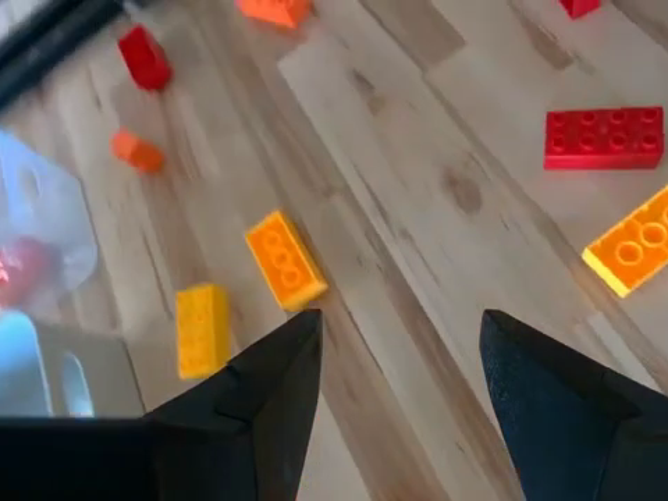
**Question:** Depth of the spot at 613,274 from the viewer (meters)? Roughly is fine.
**Answer:** roughly 0.23 meters

**Question:** Between the spot at 368,227 and the spot at 60,327, what's the distance (meters)? Roughly is fine.
**Answer:** roughly 0.22 meters

**Question:** From this vantage point, how far off is the spot at 500,251 (meters)? Roughly is fine.
**Answer:** roughly 0.28 meters

**Question:** Along the viewing direction, how far away is the spot at 60,327 (meters)? Roughly is fine.
**Answer:** roughly 0.32 meters

**Question:** Given the spot at 184,238 and the spot at 387,220, return the one farther from the camera.
**Answer:** the spot at 184,238

**Question:** Find the depth of the spot at 368,227. Give it in meters. Roughly is fine.
**Answer:** roughly 0.32 meters

**Question:** The spot at 536,362 is how far from the camera (meters)? Roughly is fine.
**Answer:** roughly 0.08 meters

**Question:** Work out how far the spot at 536,362 is from the spot at 613,274. Give it in meters. Roughly is fine.
**Answer:** roughly 0.19 meters

